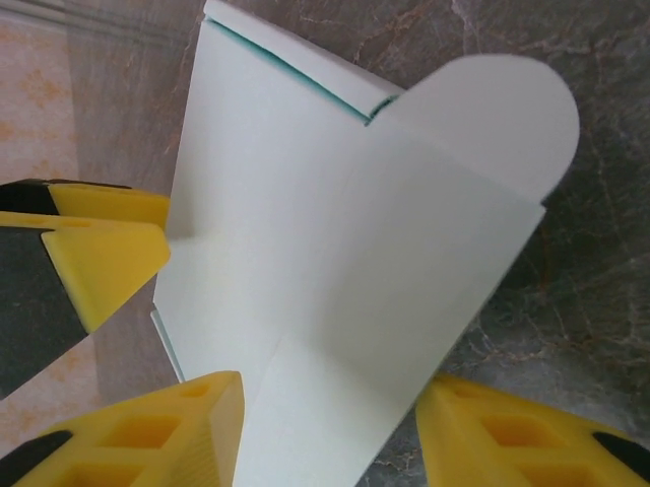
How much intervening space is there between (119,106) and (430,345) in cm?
40.6

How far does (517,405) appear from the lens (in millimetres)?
73

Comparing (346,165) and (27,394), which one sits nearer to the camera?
(346,165)

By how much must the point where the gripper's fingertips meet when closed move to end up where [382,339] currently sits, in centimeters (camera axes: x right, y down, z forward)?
(1.3, -1.0, 0.6)

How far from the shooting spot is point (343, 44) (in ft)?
0.489

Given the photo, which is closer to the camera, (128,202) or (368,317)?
(368,317)

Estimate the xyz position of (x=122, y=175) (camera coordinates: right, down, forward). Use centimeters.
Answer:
(-20.6, -6.5, 39.3)

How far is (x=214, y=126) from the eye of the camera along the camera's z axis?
0.501ft

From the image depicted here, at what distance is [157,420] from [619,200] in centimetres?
10.5

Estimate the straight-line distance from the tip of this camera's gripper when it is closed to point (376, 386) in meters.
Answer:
0.014

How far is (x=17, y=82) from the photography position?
596mm

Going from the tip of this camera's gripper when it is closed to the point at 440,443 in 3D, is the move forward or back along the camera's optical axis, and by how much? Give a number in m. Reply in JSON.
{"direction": "back", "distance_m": 0.018}

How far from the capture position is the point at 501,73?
10.2 cm

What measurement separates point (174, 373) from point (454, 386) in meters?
0.288

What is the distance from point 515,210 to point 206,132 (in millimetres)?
120

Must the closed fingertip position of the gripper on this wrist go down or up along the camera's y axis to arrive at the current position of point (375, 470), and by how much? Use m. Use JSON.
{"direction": "down", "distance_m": 0.053}

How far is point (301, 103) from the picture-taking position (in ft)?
0.393

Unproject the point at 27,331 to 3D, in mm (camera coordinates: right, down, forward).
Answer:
(-94, 28, 122)

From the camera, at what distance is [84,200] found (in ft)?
0.639

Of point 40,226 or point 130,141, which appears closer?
point 40,226

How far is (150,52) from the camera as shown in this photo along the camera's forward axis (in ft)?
1.013

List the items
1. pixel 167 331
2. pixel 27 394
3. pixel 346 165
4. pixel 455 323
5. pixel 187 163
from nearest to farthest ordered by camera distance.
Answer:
pixel 455 323 < pixel 346 165 < pixel 187 163 < pixel 167 331 < pixel 27 394

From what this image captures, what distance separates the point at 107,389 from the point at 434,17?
58.3 centimetres

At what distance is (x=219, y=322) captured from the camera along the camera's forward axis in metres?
0.156

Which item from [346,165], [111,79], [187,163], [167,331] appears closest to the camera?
[346,165]

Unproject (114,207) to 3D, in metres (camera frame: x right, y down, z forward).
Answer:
(-0.108, -0.016, 0.198)

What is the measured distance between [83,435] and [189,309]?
11.6cm
